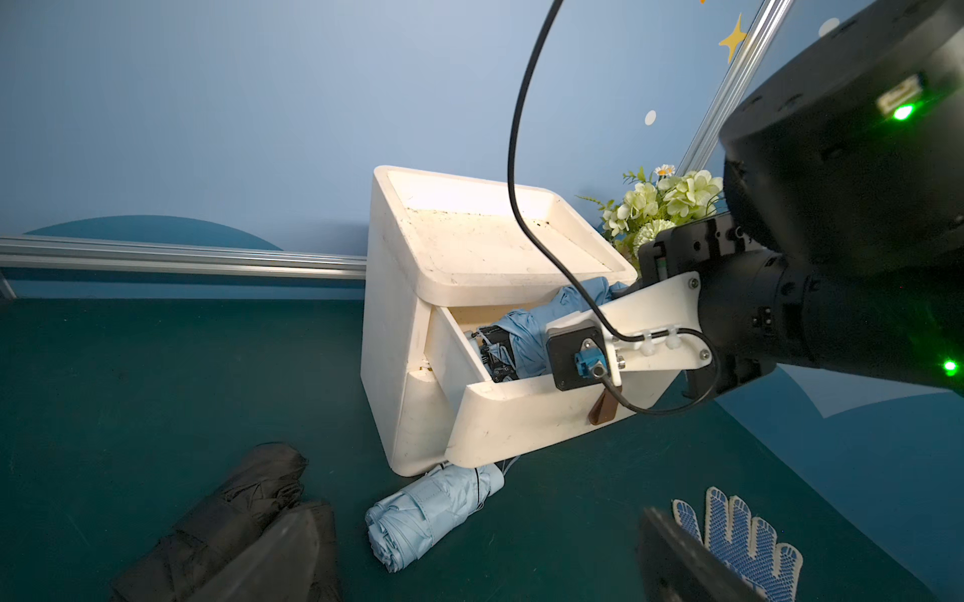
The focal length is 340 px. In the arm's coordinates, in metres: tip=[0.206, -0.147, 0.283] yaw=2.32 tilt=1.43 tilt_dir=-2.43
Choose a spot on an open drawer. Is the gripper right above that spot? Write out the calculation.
Open drawer: at (520, 417)
Spot straight below the gripper: below the picture
Gap right in the picture ≈ 0.050 m
Gap up in the picture ≈ 0.104 m
Picture right, in the arm's axes = (cos(yaw), sin(yaw)) = (cos(2.32), sin(2.32)) = (-0.681, 0.732)
Picture up, in the arm's axes = (-sin(yaw), cos(yaw)) = (-0.732, -0.681)
Move = gap right × picture right + gap up × picture up = 0.050 × (-0.681, 0.732) + 0.104 × (-0.732, -0.681) = (-0.110, -0.034) m
New position = tip + move = (0.206, -0.147) + (-0.110, -0.034) = (0.096, -0.181) m
Distance to move = √((-0.110)² + (-0.034)²) = 0.115 m
Lined up (within 0.02 m)? 0.115 ≥ 0.02, so no
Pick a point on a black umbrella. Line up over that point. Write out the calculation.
Black umbrella: at (234, 500)
Spot straight below the gripper: below the picture
Gap right in the picture ≈ -0.152 m
Gap up in the picture ≈ 0.099 m
Picture right, in the arm's axes = (cos(yaw), sin(yaw)) = (cos(2.32), sin(2.32)) = (-0.681, 0.732)
Picture up, in the arm's axes = (-sin(yaw), cos(yaw)) = (-0.732, -0.681)
Move = gap right × picture right + gap up × picture up = -0.152 × (-0.681, 0.732) + 0.099 × (-0.732, -0.681) = (0.031, -0.179) m
New position = tip + move = (0.206, -0.147) + (0.031, -0.179) = (0.237, -0.326) m
Distance to move = √(0.031² + (-0.179)²) = 0.182 m
Lined up already (within 0.02 m)? 0.182 ≥ 0.02, so no
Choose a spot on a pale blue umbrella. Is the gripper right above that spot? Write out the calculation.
Pale blue umbrella: at (433, 505)
Spot straight below the gripper: below the picture
Gap right in the picture ≈ 0.013 m
Gap up in the picture ≈ 0.118 m
Picture right, in the arm's axes = (cos(yaw), sin(yaw)) = (cos(2.32), sin(2.32)) = (-0.681, 0.732)
Picture up, in the arm's axes = (-sin(yaw), cos(yaw)) = (-0.732, -0.681)
Move = gap right × picture right + gap up × picture up = 0.013 × (-0.681, 0.732) + 0.118 × (-0.732, -0.681) = (-0.095, -0.071) m
New position = tip + move = (0.206, -0.147) + (-0.095, -0.071) = (0.111, -0.218) m
Distance to move = √((-0.095)² + (-0.071)²) = 0.119 m
Lined up (within 0.02 m)? 0.119 ≥ 0.02, so no
